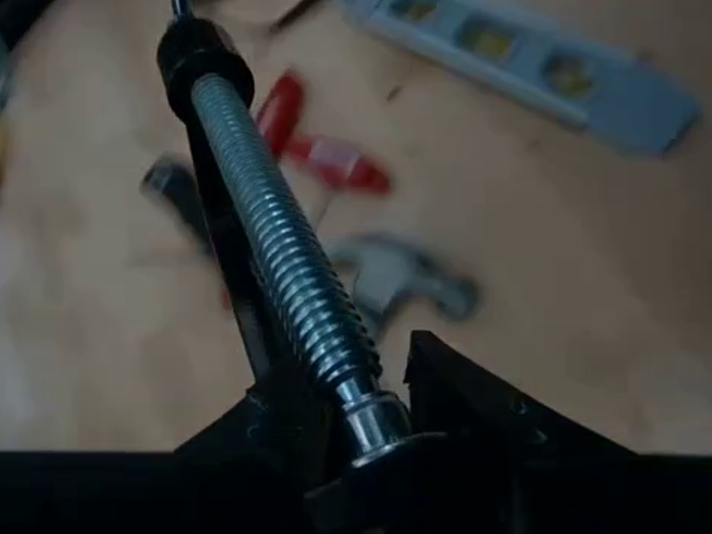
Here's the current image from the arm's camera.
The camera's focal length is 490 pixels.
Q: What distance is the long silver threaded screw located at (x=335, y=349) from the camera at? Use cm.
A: Roughly 9.4 cm.
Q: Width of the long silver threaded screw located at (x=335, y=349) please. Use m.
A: 0.015 m wide.
